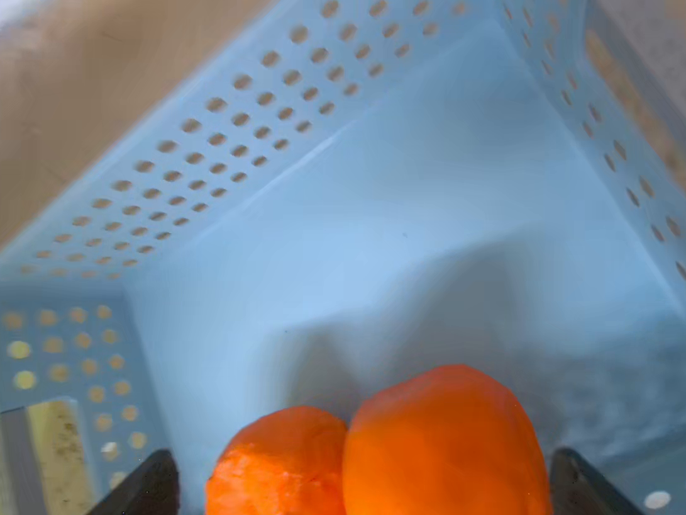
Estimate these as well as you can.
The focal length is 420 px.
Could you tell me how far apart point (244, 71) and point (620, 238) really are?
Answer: I get 6.6 in.
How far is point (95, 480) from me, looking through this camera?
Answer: It's 8.8 in away.
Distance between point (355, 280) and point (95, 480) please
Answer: About 6.3 in apart.
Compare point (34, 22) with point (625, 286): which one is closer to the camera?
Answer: I'd say point (625, 286).
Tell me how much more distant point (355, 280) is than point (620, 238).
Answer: Roughly 1.9 in.
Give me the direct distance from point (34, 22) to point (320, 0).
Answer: Somewhere around 13.2 in.
